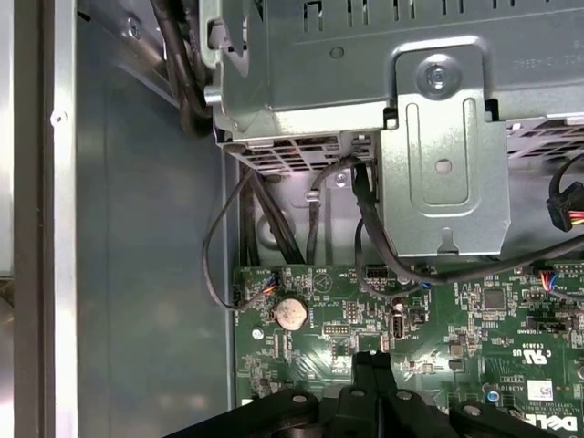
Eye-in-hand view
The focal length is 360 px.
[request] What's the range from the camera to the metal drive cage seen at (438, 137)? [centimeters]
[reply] roughly 14 centimeters
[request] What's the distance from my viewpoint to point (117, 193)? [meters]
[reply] roughly 0.13 meters
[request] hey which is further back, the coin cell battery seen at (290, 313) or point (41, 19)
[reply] the coin cell battery seen at (290, 313)
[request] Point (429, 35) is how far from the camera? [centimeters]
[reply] roughly 15 centimeters
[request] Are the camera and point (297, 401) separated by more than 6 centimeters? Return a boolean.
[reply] true
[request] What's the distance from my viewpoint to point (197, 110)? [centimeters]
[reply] roughly 17 centimeters
